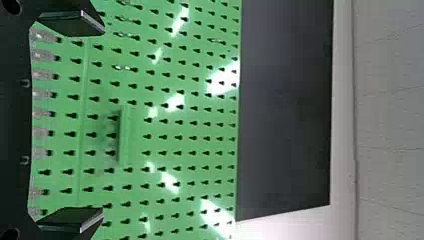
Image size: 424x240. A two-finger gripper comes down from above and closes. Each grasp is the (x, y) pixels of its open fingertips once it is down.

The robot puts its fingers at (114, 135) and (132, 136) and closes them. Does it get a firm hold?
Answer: Yes

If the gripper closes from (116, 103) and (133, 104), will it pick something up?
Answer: No

